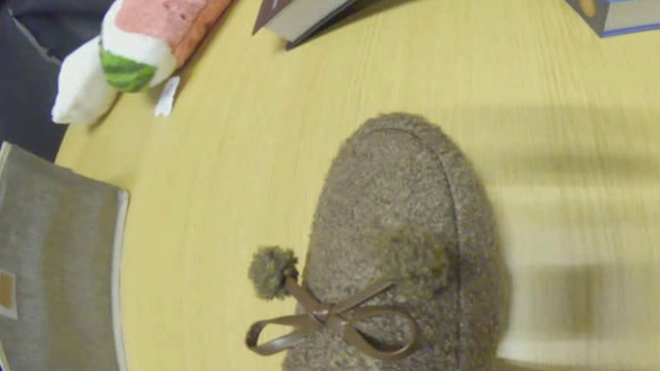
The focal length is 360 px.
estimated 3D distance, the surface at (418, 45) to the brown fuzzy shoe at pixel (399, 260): 19.4 centimeters
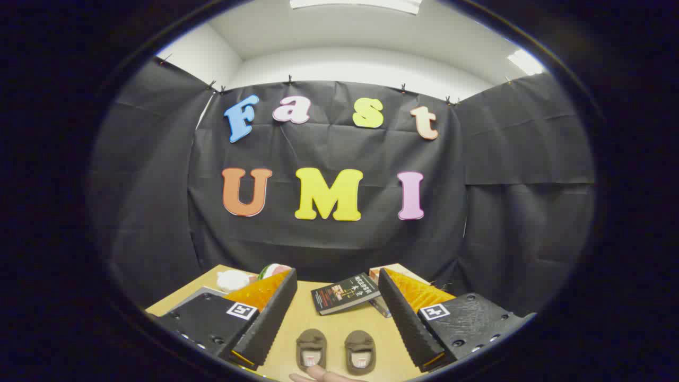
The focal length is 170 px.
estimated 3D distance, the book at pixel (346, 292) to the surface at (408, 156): 85.8 centimeters
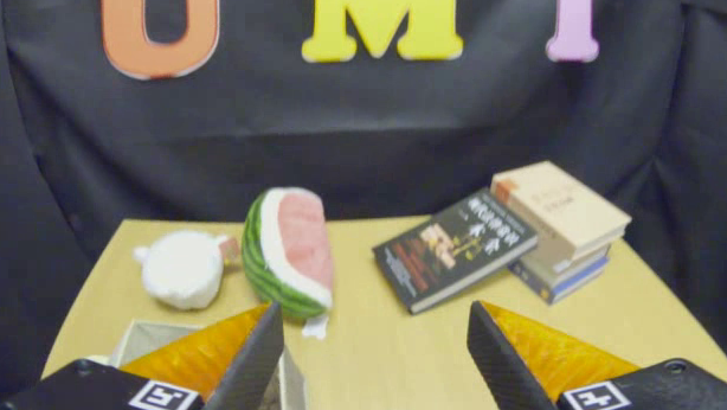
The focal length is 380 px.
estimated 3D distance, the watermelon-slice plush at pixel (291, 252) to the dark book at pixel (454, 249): 27.1 centimeters
